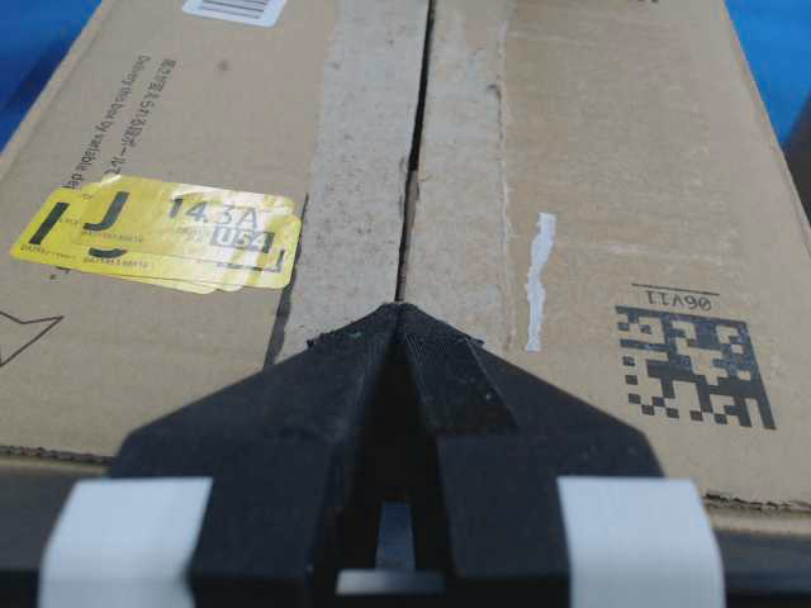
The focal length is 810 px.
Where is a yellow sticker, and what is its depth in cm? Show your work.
Position in the image: (150, 215)
Endpoints: (87, 208), (296, 235)
Apparent span = √((296 - 87)² + (235 - 208)²) = 211 px
Physical span ≈ 5.3 cm
Depth = focal length × physical span / apparent span = 810 × 5.3 / 211 = 20.3 cm
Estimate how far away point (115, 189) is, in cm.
20.5
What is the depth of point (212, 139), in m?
0.221
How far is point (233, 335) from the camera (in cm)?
18.6
